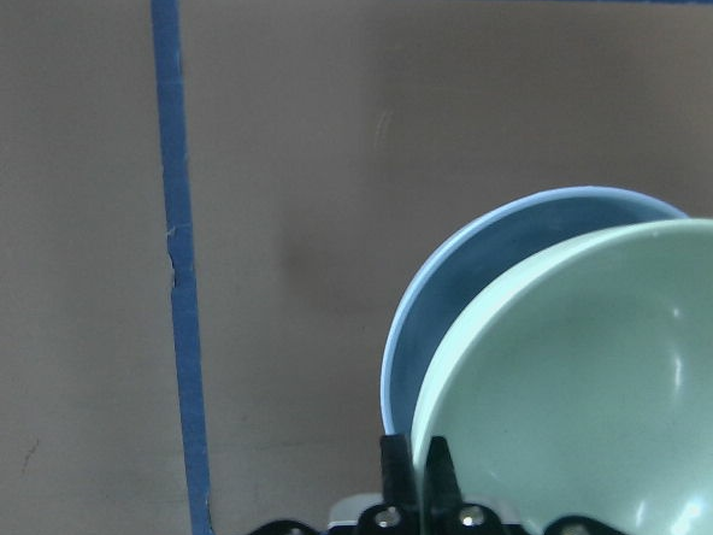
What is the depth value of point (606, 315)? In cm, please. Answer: 17.5 cm
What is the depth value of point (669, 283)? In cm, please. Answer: 16.3 cm
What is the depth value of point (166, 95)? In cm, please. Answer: 21.9 cm
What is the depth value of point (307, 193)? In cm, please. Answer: 22.9 cm
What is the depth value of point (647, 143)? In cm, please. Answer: 23.6 cm
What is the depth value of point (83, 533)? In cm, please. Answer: 25.0 cm
